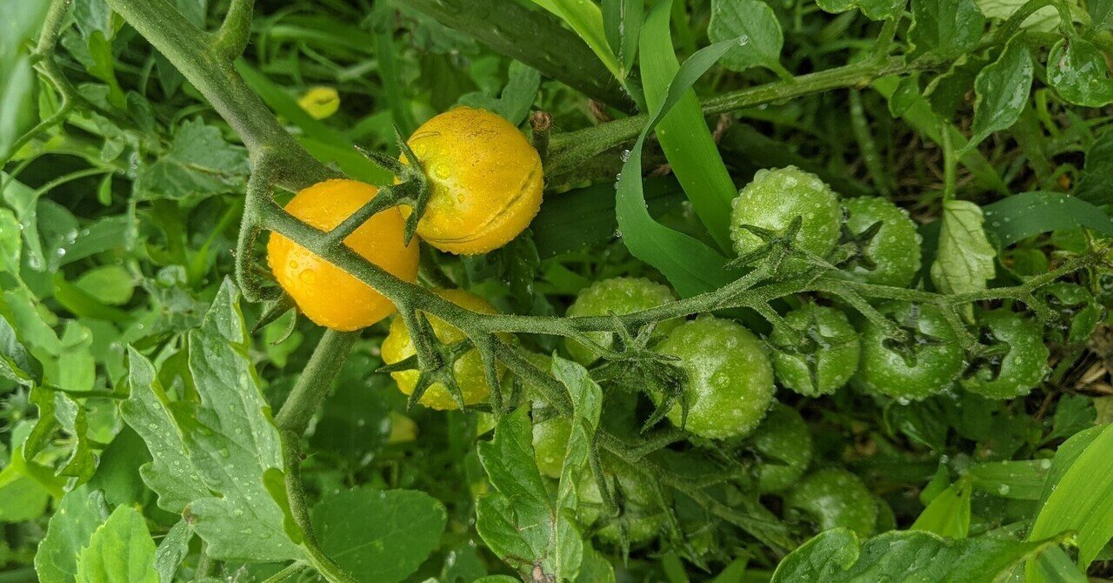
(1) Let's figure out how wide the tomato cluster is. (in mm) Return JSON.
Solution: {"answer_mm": 71}
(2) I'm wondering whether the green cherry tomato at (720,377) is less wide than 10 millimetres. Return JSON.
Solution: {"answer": false}
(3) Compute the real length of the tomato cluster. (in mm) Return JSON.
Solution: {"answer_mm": 144}
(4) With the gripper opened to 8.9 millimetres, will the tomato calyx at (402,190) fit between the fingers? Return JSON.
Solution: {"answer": false}
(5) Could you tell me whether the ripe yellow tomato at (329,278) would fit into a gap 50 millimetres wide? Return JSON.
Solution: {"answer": true}
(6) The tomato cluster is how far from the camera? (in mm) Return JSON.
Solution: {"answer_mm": 201}
